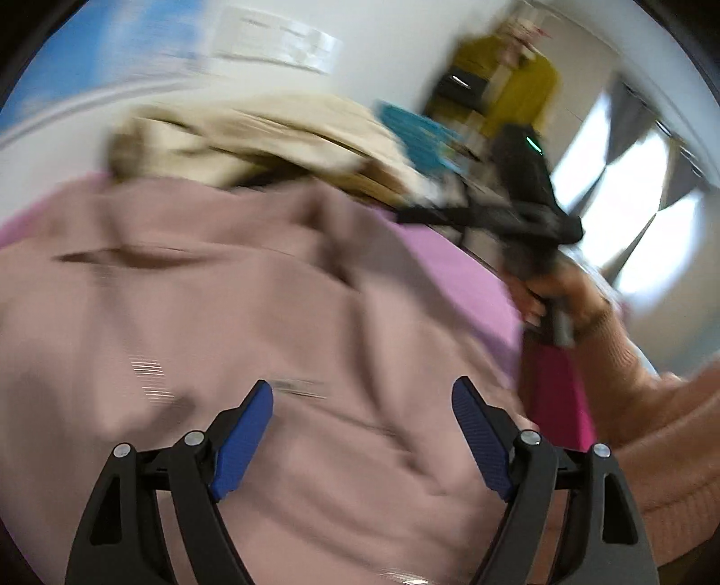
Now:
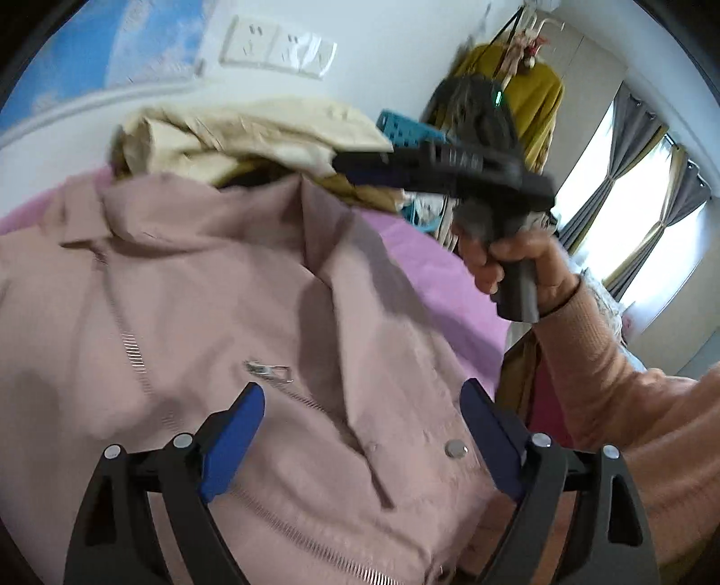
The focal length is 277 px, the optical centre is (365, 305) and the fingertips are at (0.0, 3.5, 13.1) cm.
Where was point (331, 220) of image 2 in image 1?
[357, 229]
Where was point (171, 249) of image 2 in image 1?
[182, 259]
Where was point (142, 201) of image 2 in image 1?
[149, 210]
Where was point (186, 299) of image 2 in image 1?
[200, 309]
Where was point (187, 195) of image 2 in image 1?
[197, 203]
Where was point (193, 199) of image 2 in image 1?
[203, 207]
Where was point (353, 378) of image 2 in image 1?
[386, 387]
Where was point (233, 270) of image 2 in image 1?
[250, 278]
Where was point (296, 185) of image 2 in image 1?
[316, 193]
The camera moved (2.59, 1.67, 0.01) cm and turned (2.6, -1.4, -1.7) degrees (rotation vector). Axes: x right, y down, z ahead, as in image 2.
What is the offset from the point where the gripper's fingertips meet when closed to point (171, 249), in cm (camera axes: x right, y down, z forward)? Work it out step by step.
Match in image 1: (182, 259)
Lens distortion: too large to triangulate
Depth by eye ~ 17.4 cm
Right of the camera ~ -15.2 cm
Down from the camera ~ -4.4 cm
From the fingertips = (right, down, depth) - fingertips = (-15.2, -4.4, 17.4) - (0.0, 3.5, 13.1) = (-15.2, -7.9, 4.3) cm
Between the fingers? no
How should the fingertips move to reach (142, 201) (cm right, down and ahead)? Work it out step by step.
Match in image 1: (149, 210)
Lens distortion: too large to triangulate
Depth by eye ~ 17.0 cm
Right of the camera ~ -19.5 cm
Down from the camera ~ -9.1 cm
From the fingertips = (right, down, depth) - fingertips = (-19.5, -9.1, 17.0) - (0.0, 3.5, 13.1) = (-19.5, -12.6, 3.9) cm
Between the fingers? no
